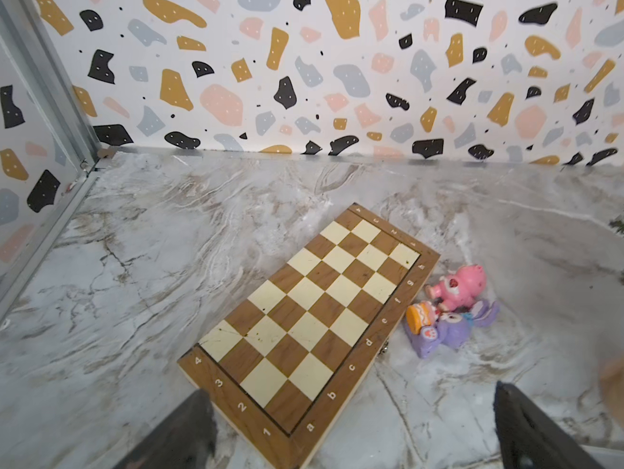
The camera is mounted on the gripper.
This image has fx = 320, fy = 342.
Q1. Quick check: width of the chessboard?
A1. The chessboard: about 12.1 cm.

Q2. From the pink toy @ (458, 287), how far is the chessboard @ (280, 365)?
A2. Just about 18.7 cm.

Q3. Where along the depth axis is the pink toy @ (458, 287), counting from the camera?
A3. It's about 33.1 cm away.

Q4. distance from camera to the chessboard?
A4. It's about 25.7 cm away.

Q5. The length of the chessboard is what?
A5. Looks like 23.7 cm.

